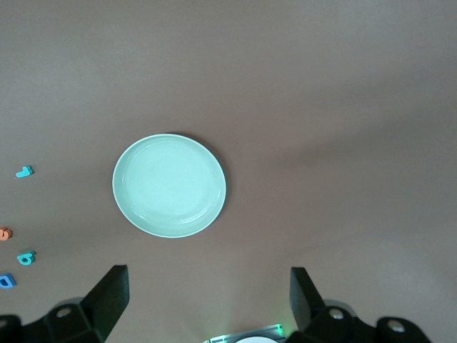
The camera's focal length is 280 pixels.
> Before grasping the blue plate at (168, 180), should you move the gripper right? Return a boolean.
False
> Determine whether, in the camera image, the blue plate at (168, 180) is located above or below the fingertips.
Above
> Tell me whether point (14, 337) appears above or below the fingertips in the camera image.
Below
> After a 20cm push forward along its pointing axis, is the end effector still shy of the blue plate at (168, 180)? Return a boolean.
True
